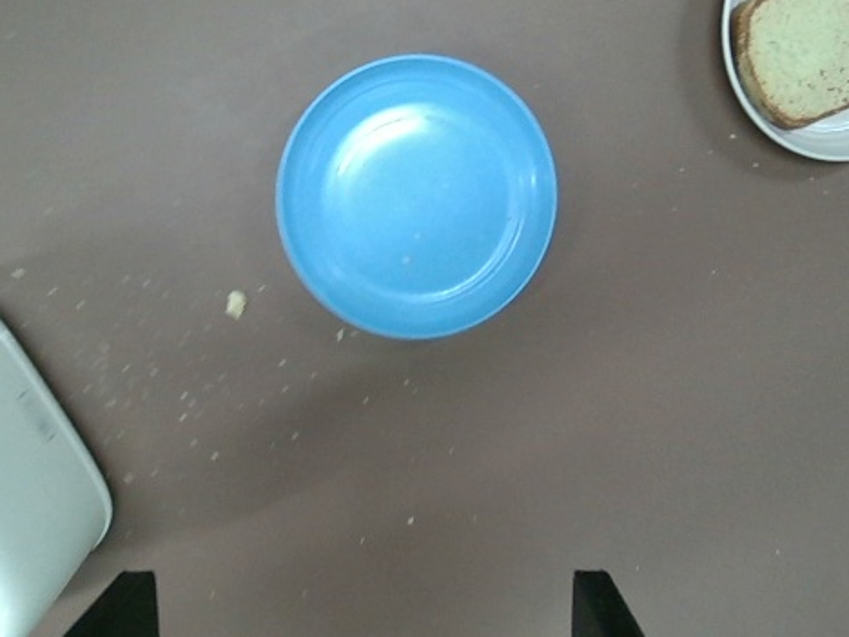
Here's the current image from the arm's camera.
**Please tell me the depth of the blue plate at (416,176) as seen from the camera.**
508 millimeters

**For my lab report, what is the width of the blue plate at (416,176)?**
200 millimeters

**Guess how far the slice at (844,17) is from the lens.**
492 millimeters

